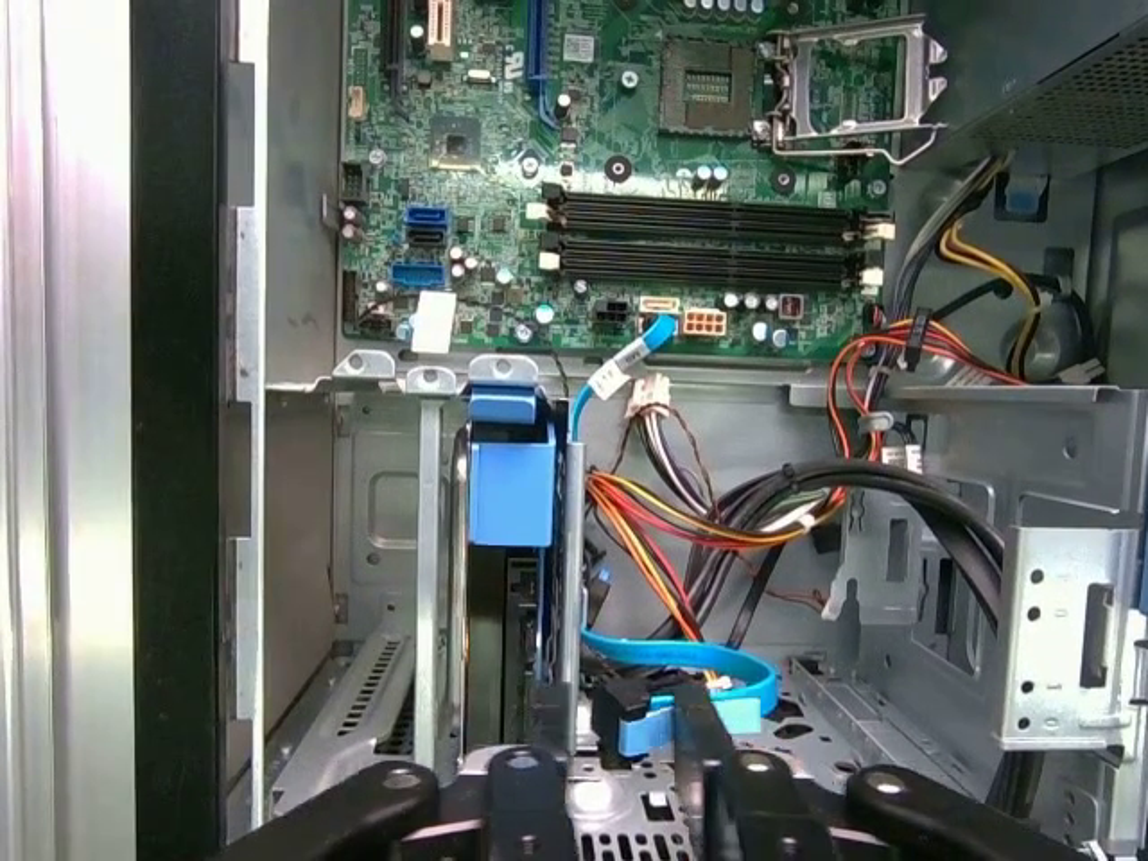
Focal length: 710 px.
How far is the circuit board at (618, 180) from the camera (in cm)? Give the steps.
True span ≈ 24.2 cm
Edges: (341, 180), (888, 180)
Span in pixels = 888 - 341 = 547 px
Distance = focal length · true span / span in pixels = 710 · 24.2 / 547 = 31.4 cm
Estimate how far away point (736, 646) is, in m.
0.326
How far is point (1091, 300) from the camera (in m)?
0.337
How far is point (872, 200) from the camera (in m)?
0.320
